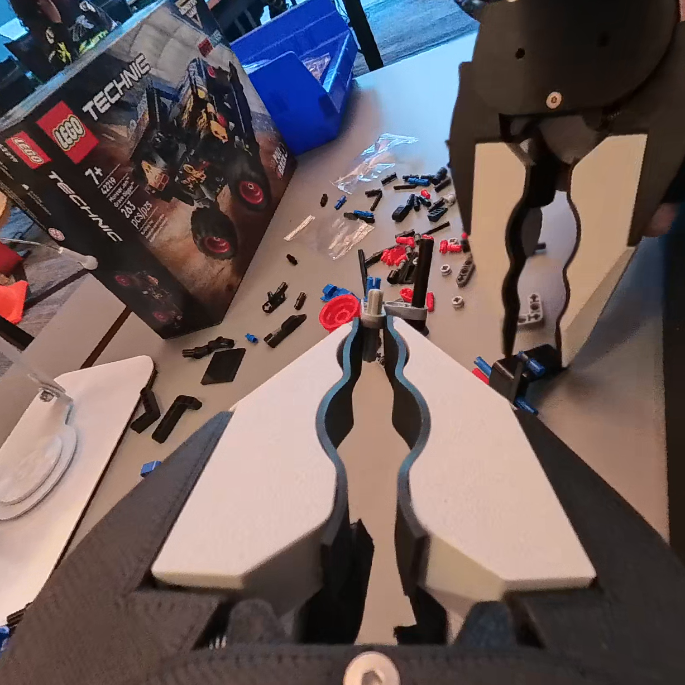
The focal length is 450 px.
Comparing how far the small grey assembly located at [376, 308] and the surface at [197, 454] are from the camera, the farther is the small grey assembly located at [376, 308].
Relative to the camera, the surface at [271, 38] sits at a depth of 67.3 centimeters.
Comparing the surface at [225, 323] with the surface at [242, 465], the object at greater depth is the surface at [225, 323].
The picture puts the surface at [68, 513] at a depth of 34.0 centimeters.
